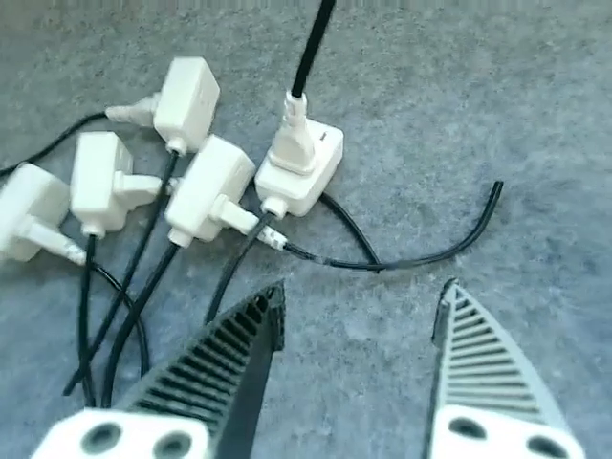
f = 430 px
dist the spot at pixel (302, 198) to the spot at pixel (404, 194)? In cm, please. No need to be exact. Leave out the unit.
6
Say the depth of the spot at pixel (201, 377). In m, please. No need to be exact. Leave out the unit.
0.09
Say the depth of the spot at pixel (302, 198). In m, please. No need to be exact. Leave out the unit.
0.20
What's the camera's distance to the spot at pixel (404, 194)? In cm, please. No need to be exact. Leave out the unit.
23
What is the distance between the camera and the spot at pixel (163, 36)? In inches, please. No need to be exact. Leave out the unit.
12
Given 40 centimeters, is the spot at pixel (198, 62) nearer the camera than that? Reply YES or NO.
YES
